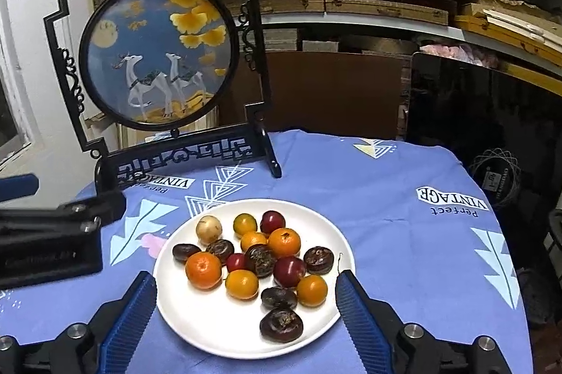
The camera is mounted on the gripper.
width of the dark brown fruit at 259,257 (inches) ... 1.5
the white plate distance from viewpoint (inches) ... 11.9
foreground pick, the black carved stand vs the dark brown fruit at 259,257 ... dark brown fruit
